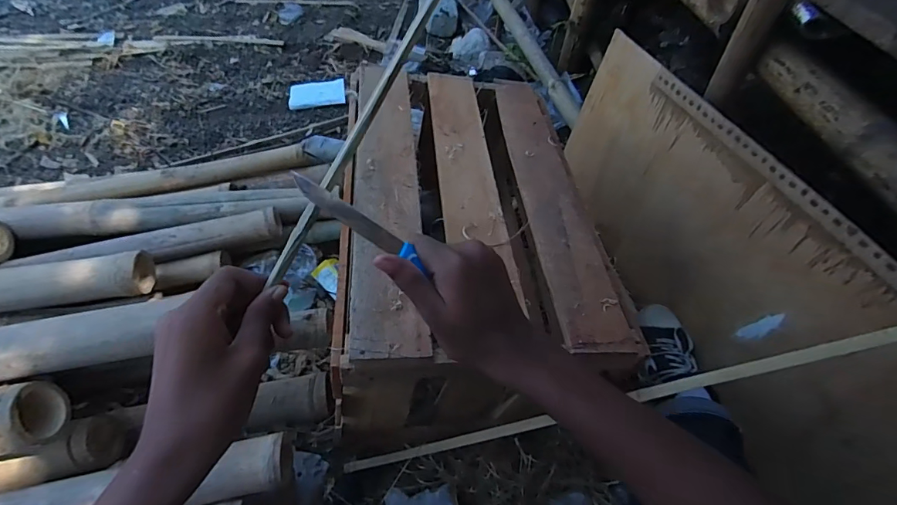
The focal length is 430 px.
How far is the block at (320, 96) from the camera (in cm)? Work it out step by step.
Edges: (288, 98), (345, 91)
Physical size: about 18.9 cm
Size in pixels = sqrt((345 - 288)^2 + (98 - 91)^2) = 57 px
Distance from the camera = focal length * physical size / size in pixels = 430 * 18.9 / 57 = 142.6 cm
